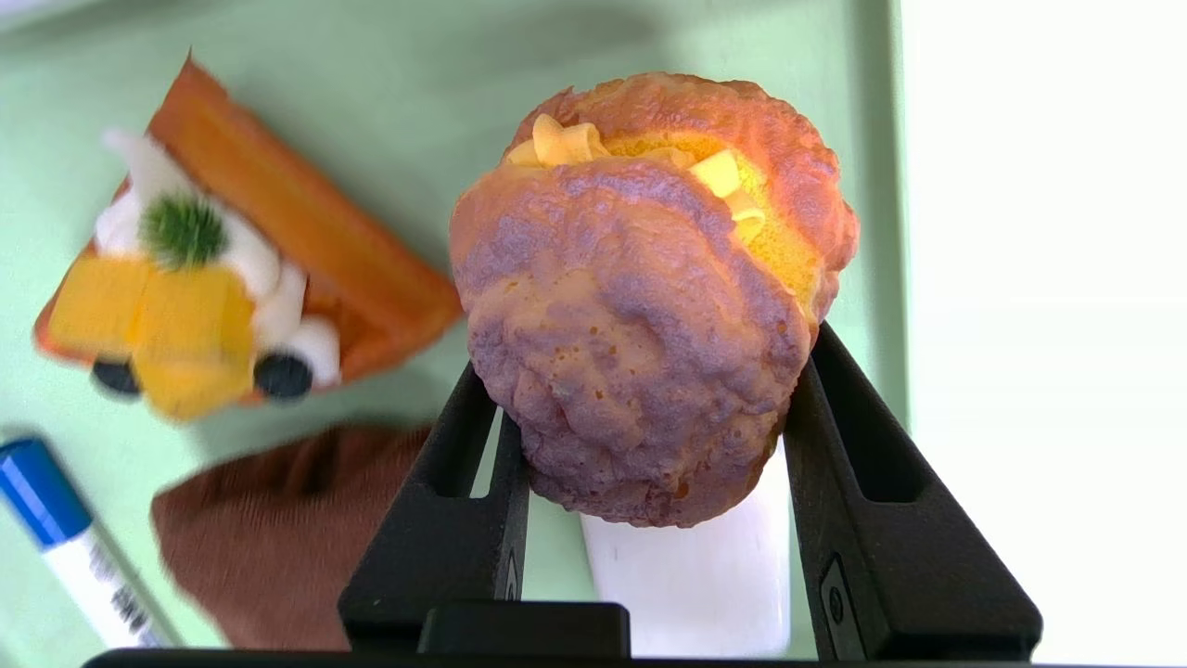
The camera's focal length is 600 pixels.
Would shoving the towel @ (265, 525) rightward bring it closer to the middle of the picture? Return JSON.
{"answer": "yes"}
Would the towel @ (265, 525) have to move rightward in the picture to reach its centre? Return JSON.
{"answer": "yes"}
